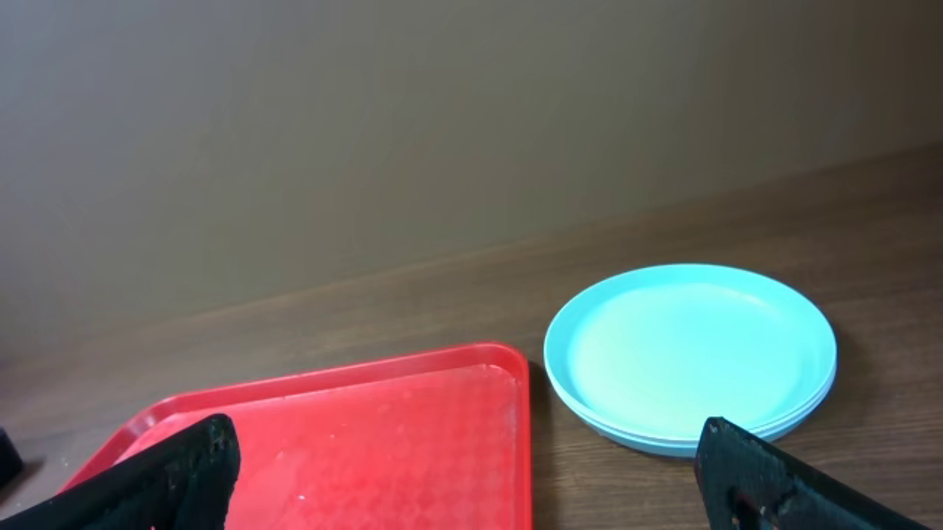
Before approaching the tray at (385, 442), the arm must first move 7 centimeters left and 21 centimeters down.
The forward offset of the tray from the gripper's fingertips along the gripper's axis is 21 centimeters.
